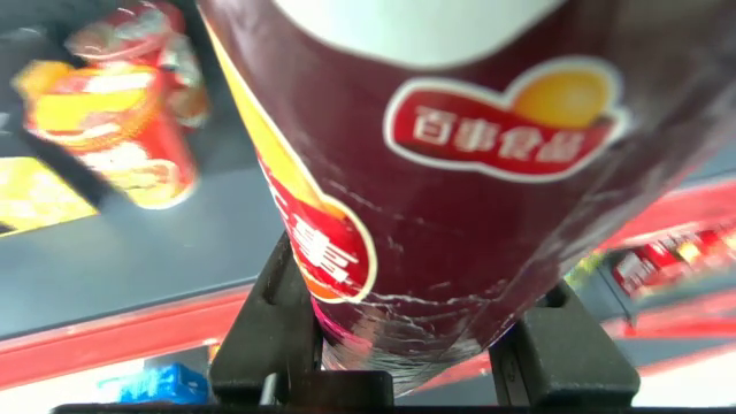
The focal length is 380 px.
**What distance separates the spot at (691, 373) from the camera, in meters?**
about 1.004 meters

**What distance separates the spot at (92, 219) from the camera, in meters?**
about 0.359 meters

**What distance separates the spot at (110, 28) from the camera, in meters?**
about 0.374 meters

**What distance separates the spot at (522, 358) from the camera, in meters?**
about 0.073 meters

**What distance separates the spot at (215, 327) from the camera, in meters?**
about 0.307 meters

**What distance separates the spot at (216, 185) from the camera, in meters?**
about 0.373 meters

